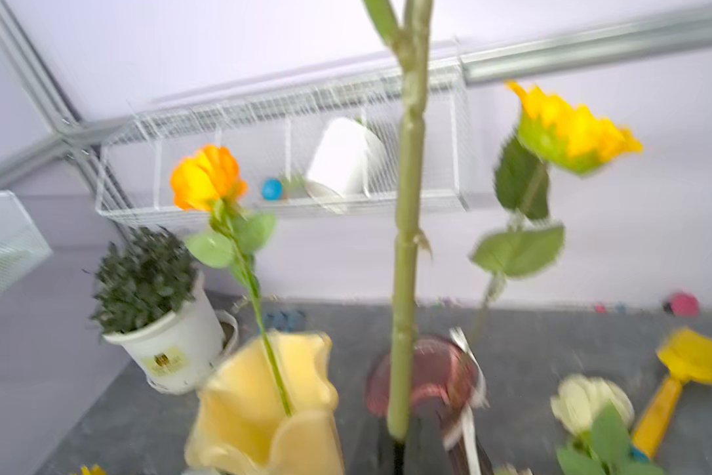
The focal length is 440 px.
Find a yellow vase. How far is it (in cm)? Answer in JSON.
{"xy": [241, 411], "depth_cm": 44.1}
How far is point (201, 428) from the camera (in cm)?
40.0
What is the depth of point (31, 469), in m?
0.695
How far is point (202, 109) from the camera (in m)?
0.710
